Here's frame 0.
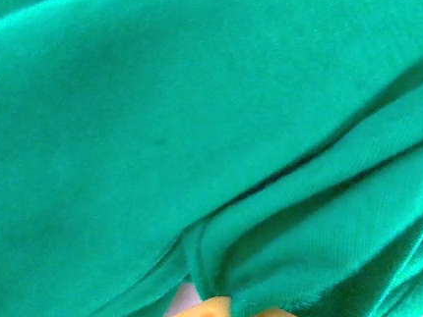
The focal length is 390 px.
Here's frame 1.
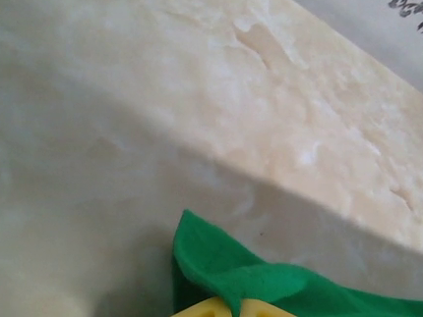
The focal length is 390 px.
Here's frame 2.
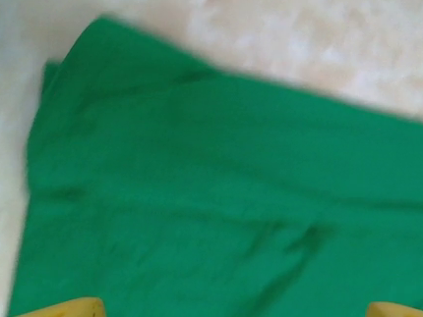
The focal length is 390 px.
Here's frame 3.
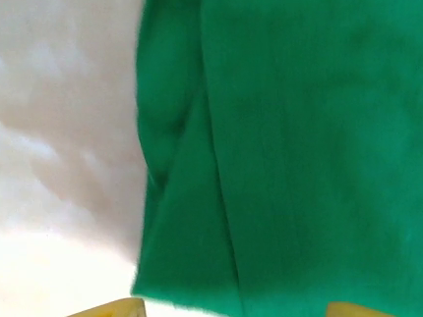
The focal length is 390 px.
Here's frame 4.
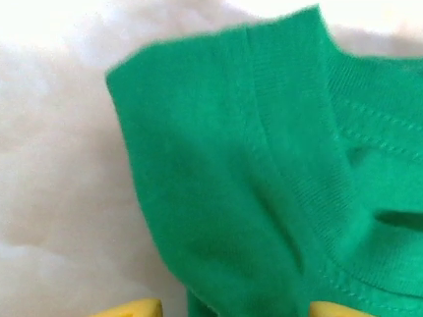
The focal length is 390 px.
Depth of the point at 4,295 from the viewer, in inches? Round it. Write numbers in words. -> Four inches.
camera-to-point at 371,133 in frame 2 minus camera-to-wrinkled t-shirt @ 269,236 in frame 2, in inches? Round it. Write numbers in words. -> Two inches.
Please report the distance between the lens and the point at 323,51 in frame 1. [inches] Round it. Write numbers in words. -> Eleven inches.
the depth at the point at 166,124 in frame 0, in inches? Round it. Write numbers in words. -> Three inches.
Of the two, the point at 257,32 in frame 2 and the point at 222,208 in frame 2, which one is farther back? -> The point at 257,32 in frame 2.
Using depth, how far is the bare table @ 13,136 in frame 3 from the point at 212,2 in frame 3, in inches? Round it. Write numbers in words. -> Three inches.
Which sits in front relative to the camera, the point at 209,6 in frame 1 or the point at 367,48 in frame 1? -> The point at 209,6 in frame 1.
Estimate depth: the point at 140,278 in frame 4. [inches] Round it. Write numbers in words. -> Five inches.
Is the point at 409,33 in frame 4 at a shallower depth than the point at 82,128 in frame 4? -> No.
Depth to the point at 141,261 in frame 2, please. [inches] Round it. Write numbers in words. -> Nine inches.
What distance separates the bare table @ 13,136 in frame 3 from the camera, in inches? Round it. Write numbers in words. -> Five inches.
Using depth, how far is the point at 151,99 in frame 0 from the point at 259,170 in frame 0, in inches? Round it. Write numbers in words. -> One inch.
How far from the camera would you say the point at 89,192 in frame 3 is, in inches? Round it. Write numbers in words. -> Five inches.
